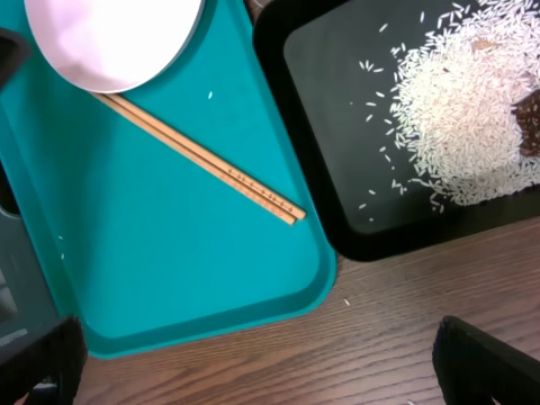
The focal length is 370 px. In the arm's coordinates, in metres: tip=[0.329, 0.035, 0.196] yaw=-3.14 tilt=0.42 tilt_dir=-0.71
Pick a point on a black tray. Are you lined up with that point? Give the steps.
Black tray: pixel (336, 141)
Where the gripper would land: (342, 207)
Gap right in the picture ~ -0.007 m
Gap up in the picture ~ 0.051 m
Picture right, in the arm's axes = (cos(yaw), sin(yaw)) = (cos(-3.14), sin(-3.14)) = (-1.000, -0.002)
Picture up, in the arm's axes = (-sin(yaw), cos(yaw)) = (0.002, -1.000)
Move = gap right * picture right + gap up * picture up = -0.007 * (-1.000, -0.002) + 0.051 * (0.002, -1.000) = (0.007, -0.051) m
Target = tip + move = (0.329, 0.035) + (0.007, -0.051) = (0.336, -0.016) m
Length of the move = sqrt(0.007**2 + (-0.051)**2) = 0.051 m
Lined up (within 0.02 m)? 0.051 >= 0.02, so no
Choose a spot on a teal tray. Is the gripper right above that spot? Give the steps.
Teal tray: pixel (177, 266)
Where the gripper would land: (342, 207)
Gap right in the picture ~ -0.150 m
Gap up in the picture ~ -0.066 m
Picture right, in the arm's axes = (cos(yaw), sin(yaw)) = (cos(-3.14), sin(-3.14)) = (-1.000, -0.002)
Picture up, in the arm's axes = (-sin(yaw), cos(yaw)) = (0.002, -1.000)
Move = gap right * picture right + gap up * picture up = -0.150 * (-1.000, -0.002) + (-0.066) * (0.002, -1.000) = (0.150, 0.066) m
Target = tip + move = (0.329, 0.035) + (0.150, 0.066) = (0.479, 0.101) m
Length of the move = sqrt(0.150**2 + 0.066**2) = 0.164 m
Lined up (within 0.02 m)? 0.164 >= 0.02, so no
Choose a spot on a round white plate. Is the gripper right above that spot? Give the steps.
Round white plate: pixel (109, 41)
Where the gripper would land: (342, 207)
Gap right in the picture ~ -0.211 m
Gap up in the picture ~ 0.139 m
Picture right, in the arm's axes = (cos(yaw), sin(yaw)) = (cos(-3.14), sin(-3.14)) = (-1.000, -0.002)
Picture up, in the arm's axes = (-sin(yaw), cos(yaw)) = (0.002, -1.000)
Move = gap right * picture right + gap up * picture up = -0.211 * (-1.000, -0.002) + 0.139 * (0.002, -1.000) = (0.211, -0.139) m
Target = tip + move = (0.329, 0.035) + (0.211, -0.139) = (0.540, -0.104) m
Length of the move = sqrt(0.211**2 + (-0.139)**2) = 0.253 m
Lined up (within 0.02 m)? 0.253 >= 0.02, so no
